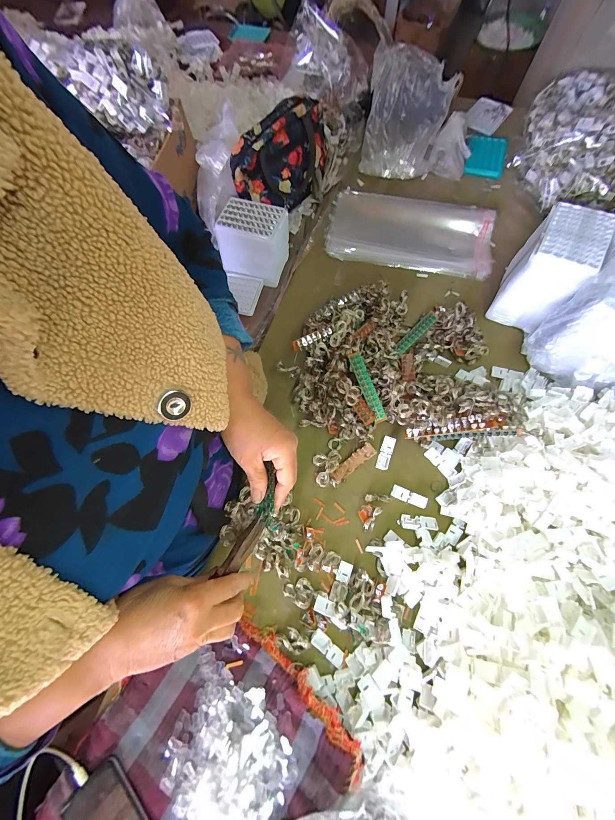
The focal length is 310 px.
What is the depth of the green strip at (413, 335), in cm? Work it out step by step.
Edge pixels: (396, 352), (436, 312)
Real span ≈ 10.7 cm
Span in the image = √((436 − 396)² + (352 − 312)²) = 57 px
Distance from the camera = focal length × real span / span in the image = 310 × 10.7 / 57 = 58.2 cm
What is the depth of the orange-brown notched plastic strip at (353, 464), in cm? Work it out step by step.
Edge pixels: (331, 480), (373, 446)
Real span ≈ 8.7 cm
Span in the image = √((373 − 331)² + (480 − 446)²) = 54 px
Distance from the camera = focal length × real span / span in the image = 310 × 8.7 / 54 = 49.9 cm
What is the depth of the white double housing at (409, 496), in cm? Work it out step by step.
Edge pixels: (391, 490), (427, 505)
Real span ≈ 6.1 cm
Span in the image = √((427 − 391)² + (505 − 490)²) = 39 px
Distance from the camera = focal length × real span / span in the image = 310 × 6.1 / 39 = 48.5 cm
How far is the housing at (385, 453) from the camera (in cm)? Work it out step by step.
Edge pixels: (390, 436), (380, 470)
Real span ≈ 5.8 cm
Span in the image = √((390 − 380)² + (470 − 436)²) = 35 px
Distance from the camera = focal length × real span / span in the image = 310 × 5.8 / 35 = 51.4 cm
